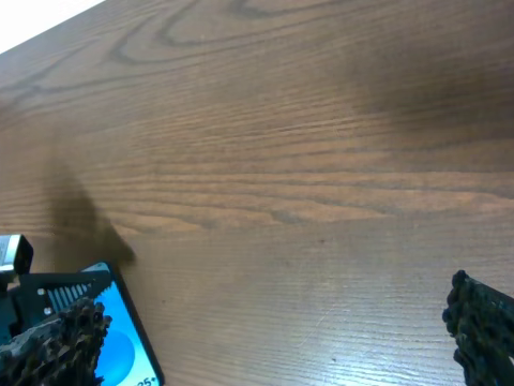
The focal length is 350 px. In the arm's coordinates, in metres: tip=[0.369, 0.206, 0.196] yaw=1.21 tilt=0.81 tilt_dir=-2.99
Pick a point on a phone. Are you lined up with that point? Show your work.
Phone: at (127, 368)
Spot straight below the gripper: (380, 295)
Offset right in the image: about -0.249 m
Offset up in the image: about -0.077 m
Image right, in the arm's axes = (cos(yaw), sin(yaw)) = (cos(1.21), sin(1.21)) = (0.353, 0.936)
Image up, in the arm's axes = (-sin(yaw), cos(yaw)) = (-0.936, 0.353)
Move = offset right * image right + offset up * image up = -0.249 * (0.353, 0.936) + (-0.077) * (-0.936, 0.353) = (-0.016, -0.260) m
Target = tip + move = (0.369, 0.206) + (-0.016, -0.260) = (0.353, -0.054) m
Distance to move = sqrt((-0.016)^2 + (-0.260)^2) = 0.260 m
Lined up (within 0.02 m)? 0.260 >= 0.02, so no
